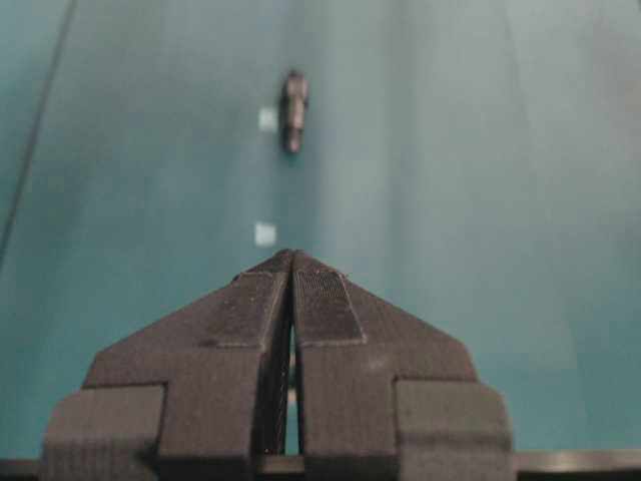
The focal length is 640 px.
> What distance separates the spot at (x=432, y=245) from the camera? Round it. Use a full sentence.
The spot at (x=432, y=245) lies at roughly 40 cm from the camera.
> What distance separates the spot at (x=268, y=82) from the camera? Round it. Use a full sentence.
The spot at (x=268, y=82) lies at roughly 43 cm from the camera.
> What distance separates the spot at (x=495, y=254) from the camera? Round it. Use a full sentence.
The spot at (x=495, y=254) lies at roughly 40 cm from the camera.
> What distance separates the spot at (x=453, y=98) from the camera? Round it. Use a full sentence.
The spot at (x=453, y=98) lies at roughly 45 cm from the camera.
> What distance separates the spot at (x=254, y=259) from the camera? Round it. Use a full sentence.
The spot at (x=254, y=259) lies at roughly 38 cm from the camera.
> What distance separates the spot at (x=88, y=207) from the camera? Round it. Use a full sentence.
The spot at (x=88, y=207) lies at roughly 38 cm from the camera.
